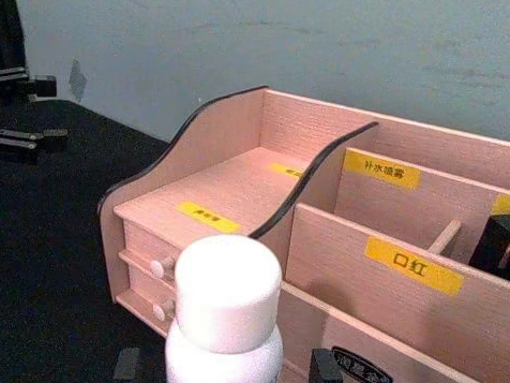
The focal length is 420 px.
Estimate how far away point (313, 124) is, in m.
0.35
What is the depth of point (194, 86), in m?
0.57
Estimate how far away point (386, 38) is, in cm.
36.6
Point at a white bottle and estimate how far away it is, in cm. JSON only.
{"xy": [224, 342], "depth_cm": 13.5}
